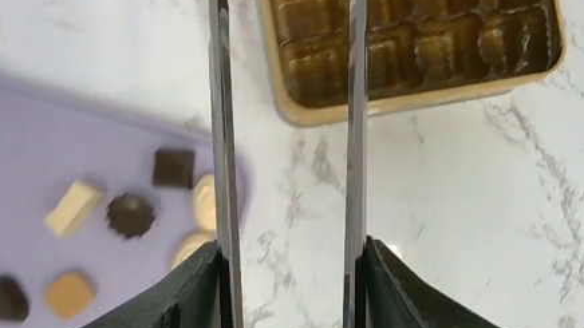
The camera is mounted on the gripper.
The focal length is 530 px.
### To make the centring error on the lilac board at [2, 146] worse, should the camera be rotated right or left?
right

### To find the gold tin at [464, 24] in a copy of this photo rotated 180 degrees, should you look on the right or left?
left

